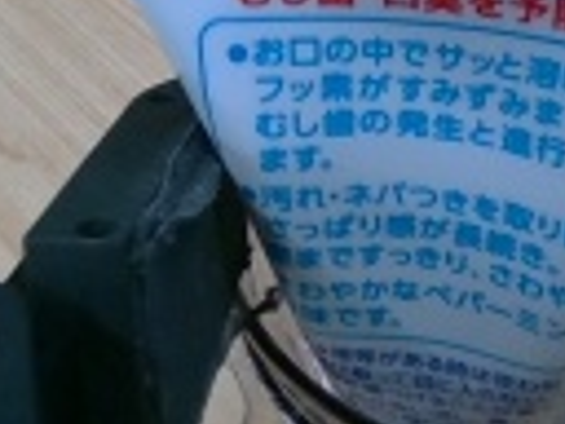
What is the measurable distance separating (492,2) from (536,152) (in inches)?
0.43

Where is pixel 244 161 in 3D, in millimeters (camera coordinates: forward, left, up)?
(71, 3, 4)

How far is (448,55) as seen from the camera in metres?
0.060

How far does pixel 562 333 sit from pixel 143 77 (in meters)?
0.203

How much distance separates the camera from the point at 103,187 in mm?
79

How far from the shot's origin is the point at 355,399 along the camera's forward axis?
8.5 centimetres

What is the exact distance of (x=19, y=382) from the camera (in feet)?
0.212

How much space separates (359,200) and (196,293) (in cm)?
1.8

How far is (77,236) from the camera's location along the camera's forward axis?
73 millimetres

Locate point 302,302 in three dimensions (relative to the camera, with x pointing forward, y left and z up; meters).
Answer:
(0.078, -0.002, -0.007)

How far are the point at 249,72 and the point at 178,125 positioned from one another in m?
0.022

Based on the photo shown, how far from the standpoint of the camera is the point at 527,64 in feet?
0.190

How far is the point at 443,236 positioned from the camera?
6.8cm

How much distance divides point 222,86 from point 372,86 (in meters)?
0.011

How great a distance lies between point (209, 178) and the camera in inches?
3.22

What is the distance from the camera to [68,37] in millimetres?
273

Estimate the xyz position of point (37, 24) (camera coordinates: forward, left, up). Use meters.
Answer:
(0.278, 0.068, 0.054)
